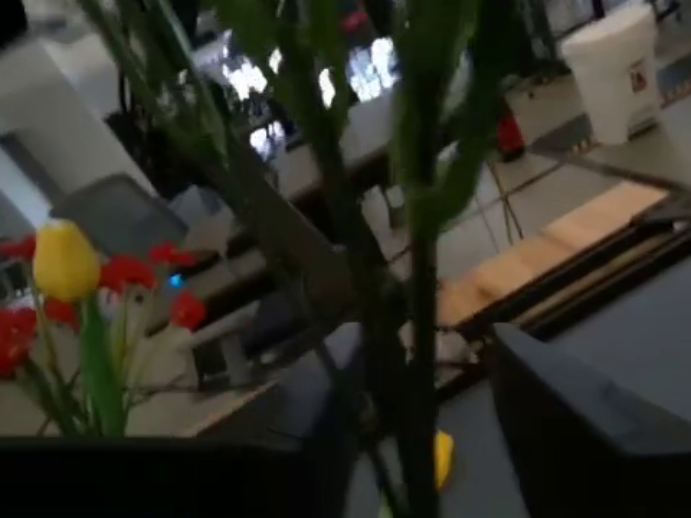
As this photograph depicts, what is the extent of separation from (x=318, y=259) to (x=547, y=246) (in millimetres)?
312

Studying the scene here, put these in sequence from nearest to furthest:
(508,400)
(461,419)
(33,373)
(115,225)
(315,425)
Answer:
(315,425) < (508,400) < (33,373) < (461,419) < (115,225)

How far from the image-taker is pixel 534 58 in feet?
13.53

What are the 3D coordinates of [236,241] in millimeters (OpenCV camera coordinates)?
(-208, -35, 930)

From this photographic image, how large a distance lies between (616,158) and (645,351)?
2.40 m

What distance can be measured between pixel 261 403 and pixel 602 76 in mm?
2808

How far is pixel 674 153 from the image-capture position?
2139mm

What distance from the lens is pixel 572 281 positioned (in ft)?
1.57

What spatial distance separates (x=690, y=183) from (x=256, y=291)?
6.527 feet

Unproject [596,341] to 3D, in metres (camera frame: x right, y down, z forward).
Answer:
(0.231, 0.076, 0.411)

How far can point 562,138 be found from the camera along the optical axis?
9.517 ft

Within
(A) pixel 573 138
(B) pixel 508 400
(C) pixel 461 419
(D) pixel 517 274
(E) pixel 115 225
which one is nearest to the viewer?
(B) pixel 508 400

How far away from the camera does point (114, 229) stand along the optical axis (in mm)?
1395

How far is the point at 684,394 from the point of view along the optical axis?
32.9 centimetres

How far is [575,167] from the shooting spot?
8.196 feet

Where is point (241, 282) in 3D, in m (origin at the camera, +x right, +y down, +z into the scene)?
(-0.177, 0.041, 0.824)

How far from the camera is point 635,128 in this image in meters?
2.45

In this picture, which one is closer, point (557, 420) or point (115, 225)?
point (557, 420)

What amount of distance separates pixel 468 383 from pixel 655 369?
0.16 m

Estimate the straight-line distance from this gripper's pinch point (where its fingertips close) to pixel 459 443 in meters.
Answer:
0.33

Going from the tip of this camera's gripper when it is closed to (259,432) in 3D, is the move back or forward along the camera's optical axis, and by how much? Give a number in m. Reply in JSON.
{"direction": "back", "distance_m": 0.048}

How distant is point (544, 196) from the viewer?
2412 mm

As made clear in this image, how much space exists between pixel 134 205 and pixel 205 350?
502 mm

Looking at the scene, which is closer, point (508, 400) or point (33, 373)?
point (508, 400)

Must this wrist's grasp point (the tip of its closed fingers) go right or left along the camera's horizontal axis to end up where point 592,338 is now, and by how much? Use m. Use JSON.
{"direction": "right", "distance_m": 0.209}

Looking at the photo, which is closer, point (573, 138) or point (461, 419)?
point (461, 419)

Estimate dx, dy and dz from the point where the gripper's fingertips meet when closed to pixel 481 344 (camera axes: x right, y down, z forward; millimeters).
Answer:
(118, 68, 355)
